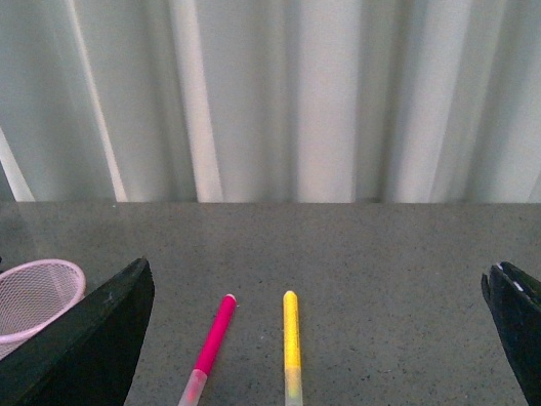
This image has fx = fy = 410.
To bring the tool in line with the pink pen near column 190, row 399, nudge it left.
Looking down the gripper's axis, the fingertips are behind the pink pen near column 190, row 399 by 13.4 cm.
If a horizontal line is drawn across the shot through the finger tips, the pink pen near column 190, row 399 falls below it.
